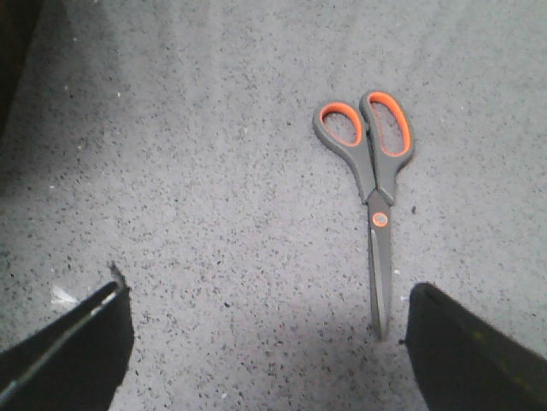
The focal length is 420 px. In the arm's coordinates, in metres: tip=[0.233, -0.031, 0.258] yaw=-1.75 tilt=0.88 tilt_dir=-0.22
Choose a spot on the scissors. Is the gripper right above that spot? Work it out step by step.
Scissors: at (374, 166)
Where the gripper would land: (267, 378)
Offset right in the picture ≈ 0.084 m
Offset up in the picture ≈ 0.144 m
Picture right, in the arm's axes = (cos(yaw), sin(yaw)) = (cos(-1.75), sin(-1.75)) = (-0.178, -0.984)
Picture up, in the arm's axes = (-sin(yaw), cos(yaw)) = (0.984, -0.178)
Move = offset right * picture right + offset up * picture up = 0.084 * (-0.178, -0.984) + 0.144 * (0.984, -0.178) = (0.127, -0.108) m
Goal = tip + move = (0.233, -0.031) + (0.127, -0.108) = (0.360, -0.139) m
Distance to move = sqrt(0.127^2 + (-0.108)^2) = 0.167 m
Lined up (within 0.02 m)? 0.167 >= 0.02, so no
